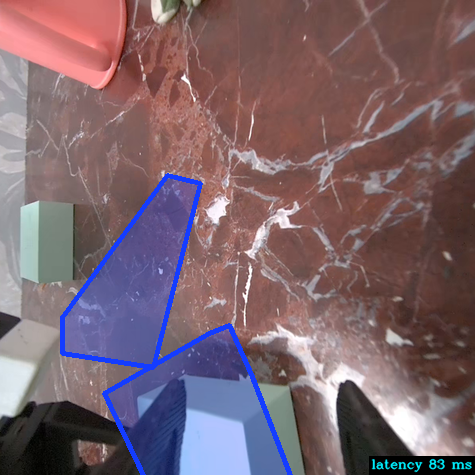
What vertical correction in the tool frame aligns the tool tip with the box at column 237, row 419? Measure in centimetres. down 2.7
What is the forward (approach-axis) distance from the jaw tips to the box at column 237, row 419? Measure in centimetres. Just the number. 0.7
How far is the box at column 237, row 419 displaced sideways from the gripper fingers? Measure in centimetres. left 1.0
